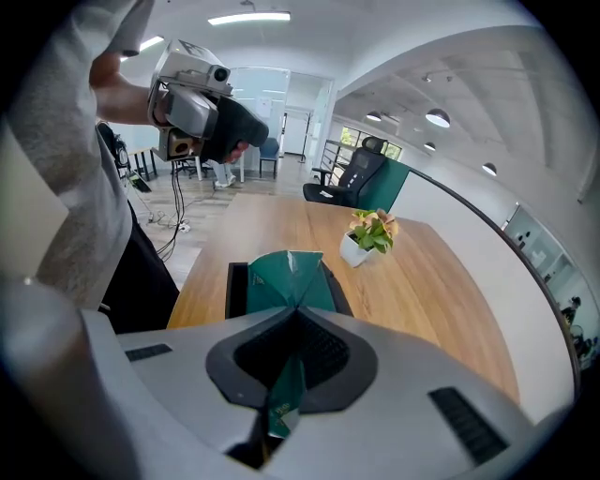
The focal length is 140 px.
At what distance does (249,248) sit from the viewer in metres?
0.32

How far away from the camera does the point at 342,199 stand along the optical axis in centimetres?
135.3

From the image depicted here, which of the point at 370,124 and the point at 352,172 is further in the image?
the point at 370,124

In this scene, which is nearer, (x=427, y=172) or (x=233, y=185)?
(x=233, y=185)

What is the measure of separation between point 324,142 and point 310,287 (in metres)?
3.69

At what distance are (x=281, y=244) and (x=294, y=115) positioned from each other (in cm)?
505.1

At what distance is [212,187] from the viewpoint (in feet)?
7.29

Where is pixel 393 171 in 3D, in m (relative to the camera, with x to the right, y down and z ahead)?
(0.771, -0.546, 1.006)

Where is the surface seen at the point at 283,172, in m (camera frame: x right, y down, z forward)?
(-0.456, -1.598, 3.396)

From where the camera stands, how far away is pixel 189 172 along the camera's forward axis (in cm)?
253.3

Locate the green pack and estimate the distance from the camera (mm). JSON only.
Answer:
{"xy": [286, 276], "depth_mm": 125}

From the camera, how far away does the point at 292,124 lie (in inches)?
151.28

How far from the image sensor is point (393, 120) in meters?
3.63

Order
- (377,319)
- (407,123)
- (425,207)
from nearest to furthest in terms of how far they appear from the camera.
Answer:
1. (377,319)
2. (425,207)
3. (407,123)

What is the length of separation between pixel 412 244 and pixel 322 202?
0.98m

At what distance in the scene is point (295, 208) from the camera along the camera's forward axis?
499mm

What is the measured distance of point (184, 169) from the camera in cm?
246.7

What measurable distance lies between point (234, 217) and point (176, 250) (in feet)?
4.17
